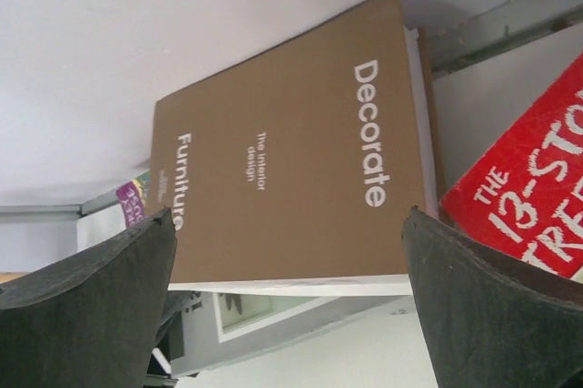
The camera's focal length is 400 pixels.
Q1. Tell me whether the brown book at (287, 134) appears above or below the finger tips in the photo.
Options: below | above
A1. above

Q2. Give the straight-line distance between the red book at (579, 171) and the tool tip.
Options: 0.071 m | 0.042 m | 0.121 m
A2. 0.121 m

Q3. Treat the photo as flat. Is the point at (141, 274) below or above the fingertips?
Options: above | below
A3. below

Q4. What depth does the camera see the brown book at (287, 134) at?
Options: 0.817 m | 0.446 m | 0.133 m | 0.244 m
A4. 0.244 m

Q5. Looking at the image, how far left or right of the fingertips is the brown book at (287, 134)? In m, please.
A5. 0.002 m left

